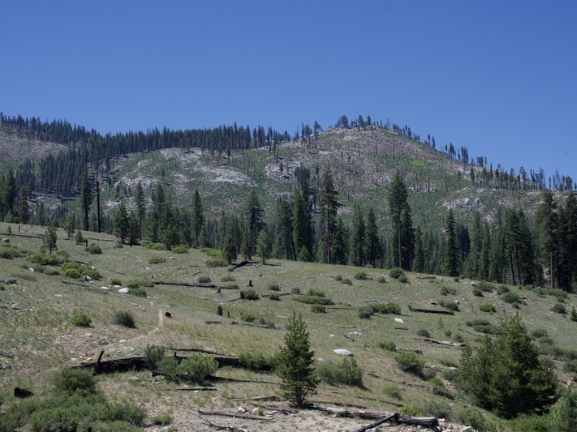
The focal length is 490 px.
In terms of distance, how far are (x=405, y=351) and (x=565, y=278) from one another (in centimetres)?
5357

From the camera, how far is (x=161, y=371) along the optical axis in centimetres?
2364

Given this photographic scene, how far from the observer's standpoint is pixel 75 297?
32.3 metres

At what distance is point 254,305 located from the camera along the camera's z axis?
161 feet

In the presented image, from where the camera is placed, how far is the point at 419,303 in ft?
181

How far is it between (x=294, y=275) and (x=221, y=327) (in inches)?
1252

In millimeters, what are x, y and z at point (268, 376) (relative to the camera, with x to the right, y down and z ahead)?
(-1081, 8545, 26181)

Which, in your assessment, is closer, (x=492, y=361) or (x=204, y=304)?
(x=492, y=361)

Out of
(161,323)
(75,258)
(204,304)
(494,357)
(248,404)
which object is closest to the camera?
(248,404)

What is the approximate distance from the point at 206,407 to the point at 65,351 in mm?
8147

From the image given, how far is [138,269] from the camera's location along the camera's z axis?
203 ft

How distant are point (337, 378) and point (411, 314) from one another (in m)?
26.2

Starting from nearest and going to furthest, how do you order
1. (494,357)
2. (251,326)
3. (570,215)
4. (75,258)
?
(494,357), (251,326), (75,258), (570,215)

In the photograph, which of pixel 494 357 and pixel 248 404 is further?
pixel 494 357

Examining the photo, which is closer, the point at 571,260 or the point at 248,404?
the point at 248,404

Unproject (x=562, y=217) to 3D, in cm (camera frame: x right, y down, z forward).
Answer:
(4121, 27, 7424)

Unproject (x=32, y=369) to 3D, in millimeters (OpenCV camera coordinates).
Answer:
(-11376, 6845, 21809)

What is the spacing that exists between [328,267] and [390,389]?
4385 centimetres

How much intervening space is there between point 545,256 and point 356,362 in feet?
188

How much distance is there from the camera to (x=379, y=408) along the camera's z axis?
77.5 feet

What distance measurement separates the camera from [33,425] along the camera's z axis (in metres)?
17.0

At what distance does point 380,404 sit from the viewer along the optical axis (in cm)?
2427

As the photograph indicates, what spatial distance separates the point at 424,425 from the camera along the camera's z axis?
19.5 meters
